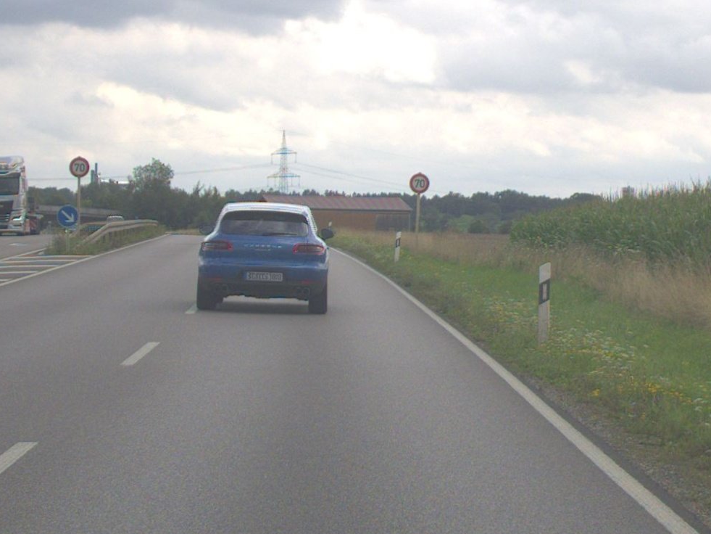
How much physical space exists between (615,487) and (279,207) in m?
21.7

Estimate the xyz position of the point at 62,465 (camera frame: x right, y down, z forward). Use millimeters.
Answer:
(-1713, 1155, 14574)

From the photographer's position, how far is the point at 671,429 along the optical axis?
1774 centimetres

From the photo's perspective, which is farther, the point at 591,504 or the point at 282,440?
the point at 282,440

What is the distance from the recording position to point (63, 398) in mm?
19496

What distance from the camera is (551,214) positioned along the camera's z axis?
72.8 meters

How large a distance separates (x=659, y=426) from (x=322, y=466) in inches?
152

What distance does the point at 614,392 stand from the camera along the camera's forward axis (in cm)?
2110

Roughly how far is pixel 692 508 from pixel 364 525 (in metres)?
2.02

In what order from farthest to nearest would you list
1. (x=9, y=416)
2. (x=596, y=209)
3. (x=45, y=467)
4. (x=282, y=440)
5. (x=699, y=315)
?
(x=596, y=209)
(x=699, y=315)
(x=9, y=416)
(x=282, y=440)
(x=45, y=467)

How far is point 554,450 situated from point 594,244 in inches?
1583

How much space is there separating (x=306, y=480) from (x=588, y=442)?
10.4 feet

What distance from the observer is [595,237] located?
2457 inches

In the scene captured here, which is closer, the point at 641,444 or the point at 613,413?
the point at 641,444

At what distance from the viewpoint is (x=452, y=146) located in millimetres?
75442

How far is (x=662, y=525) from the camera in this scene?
12242mm

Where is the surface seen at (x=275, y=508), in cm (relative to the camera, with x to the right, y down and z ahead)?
(-41, 123, 1275)

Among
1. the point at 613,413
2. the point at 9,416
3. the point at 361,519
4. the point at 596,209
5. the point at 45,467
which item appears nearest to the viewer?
the point at 361,519

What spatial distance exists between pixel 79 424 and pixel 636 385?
6289mm

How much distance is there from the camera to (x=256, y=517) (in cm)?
1233

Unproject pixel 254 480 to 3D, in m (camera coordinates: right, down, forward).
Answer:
(-0.57, 1.19, 13.97)

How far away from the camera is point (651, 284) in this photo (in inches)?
1619

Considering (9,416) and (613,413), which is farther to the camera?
(613,413)
